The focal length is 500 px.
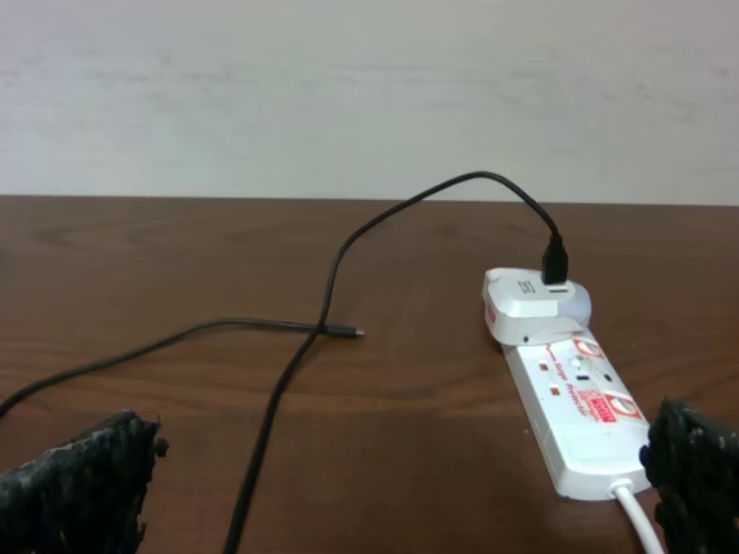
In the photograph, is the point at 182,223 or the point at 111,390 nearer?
the point at 111,390

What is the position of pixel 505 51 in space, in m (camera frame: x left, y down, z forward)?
(-0.148, -0.245, 0.534)

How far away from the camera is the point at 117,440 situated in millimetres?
85

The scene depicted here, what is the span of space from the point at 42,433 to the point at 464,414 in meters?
0.263

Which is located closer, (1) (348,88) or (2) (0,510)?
(2) (0,510)

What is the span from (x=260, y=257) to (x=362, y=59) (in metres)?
0.241

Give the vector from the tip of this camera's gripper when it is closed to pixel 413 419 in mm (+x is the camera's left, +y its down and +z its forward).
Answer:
(-25, 57, 227)

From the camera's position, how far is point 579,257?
50.8cm

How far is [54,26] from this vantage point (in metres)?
0.519

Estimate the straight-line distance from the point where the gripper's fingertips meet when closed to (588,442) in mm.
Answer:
224

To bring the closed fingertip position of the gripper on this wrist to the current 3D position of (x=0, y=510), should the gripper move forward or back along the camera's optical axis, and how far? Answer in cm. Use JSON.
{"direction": "back", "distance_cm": 3.1}

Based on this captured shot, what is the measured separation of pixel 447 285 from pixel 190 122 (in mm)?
347

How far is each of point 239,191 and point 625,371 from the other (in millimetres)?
463

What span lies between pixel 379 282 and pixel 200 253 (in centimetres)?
18.3

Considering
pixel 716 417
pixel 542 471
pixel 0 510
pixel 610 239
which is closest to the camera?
pixel 0 510

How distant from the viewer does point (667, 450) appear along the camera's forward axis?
3.46 inches

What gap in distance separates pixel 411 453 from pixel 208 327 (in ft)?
0.646

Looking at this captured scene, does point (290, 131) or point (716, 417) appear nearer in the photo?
point (716, 417)

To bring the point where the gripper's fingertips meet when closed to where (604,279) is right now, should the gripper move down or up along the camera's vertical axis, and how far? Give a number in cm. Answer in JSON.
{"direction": "up", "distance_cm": 3.2}

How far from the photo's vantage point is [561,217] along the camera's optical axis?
0.589m

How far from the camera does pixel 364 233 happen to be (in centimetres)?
54.7

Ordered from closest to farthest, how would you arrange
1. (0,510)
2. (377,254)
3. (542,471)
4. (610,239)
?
(0,510)
(542,471)
(377,254)
(610,239)

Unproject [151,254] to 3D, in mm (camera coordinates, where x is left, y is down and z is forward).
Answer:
(215, -22, 501)

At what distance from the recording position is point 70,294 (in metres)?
0.439

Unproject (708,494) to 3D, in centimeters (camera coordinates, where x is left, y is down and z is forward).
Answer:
(-5.4, 3.5, 7.7)

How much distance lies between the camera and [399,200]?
0.621 meters

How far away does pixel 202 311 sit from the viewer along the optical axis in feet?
1.381
